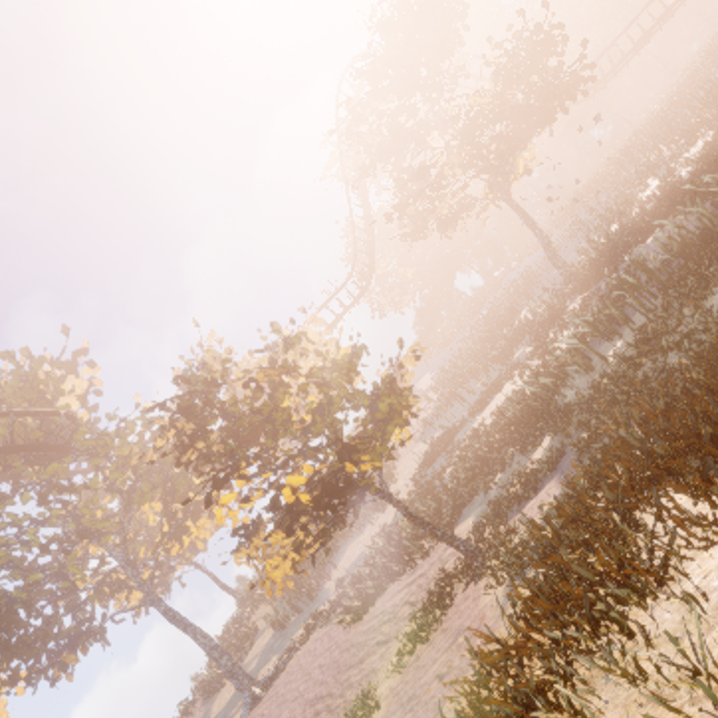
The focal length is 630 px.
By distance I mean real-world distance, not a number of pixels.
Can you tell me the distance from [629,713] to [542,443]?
1238 centimetres

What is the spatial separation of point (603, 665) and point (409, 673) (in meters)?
8.89

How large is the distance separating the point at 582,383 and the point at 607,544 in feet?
37.9

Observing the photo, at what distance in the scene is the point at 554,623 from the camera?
5.09 meters

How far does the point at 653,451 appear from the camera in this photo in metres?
6.34

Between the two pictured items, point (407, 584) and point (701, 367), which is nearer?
point (701, 367)

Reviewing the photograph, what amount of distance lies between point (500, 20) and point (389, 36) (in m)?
61.6

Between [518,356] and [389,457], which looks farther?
[518,356]

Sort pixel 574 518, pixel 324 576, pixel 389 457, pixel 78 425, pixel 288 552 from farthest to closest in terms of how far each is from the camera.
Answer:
1. pixel 324 576
2. pixel 78 425
3. pixel 288 552
4. pixel 389 457
5. pixel 574 518

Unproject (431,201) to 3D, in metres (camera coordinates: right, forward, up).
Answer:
(3.44, 31.41, 7.29)

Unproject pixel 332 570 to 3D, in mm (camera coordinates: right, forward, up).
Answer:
(-1355, 31439, -10919)

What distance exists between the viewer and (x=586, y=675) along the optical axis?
4.33 metres

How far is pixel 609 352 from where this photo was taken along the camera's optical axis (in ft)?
52.9

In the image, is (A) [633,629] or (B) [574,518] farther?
(B) [574,518]

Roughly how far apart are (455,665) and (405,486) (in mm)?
23850

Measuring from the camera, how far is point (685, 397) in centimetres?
714

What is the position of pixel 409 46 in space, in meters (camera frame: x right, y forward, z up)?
(2.24, 30.25, 13.68)

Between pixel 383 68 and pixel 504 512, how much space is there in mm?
23102

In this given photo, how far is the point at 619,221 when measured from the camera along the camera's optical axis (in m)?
33.4

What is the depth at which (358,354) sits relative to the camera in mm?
12972

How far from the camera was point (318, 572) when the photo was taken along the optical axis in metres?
32.1

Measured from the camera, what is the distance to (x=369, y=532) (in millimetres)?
31499

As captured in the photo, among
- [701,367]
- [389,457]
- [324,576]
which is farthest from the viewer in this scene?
[324,576]
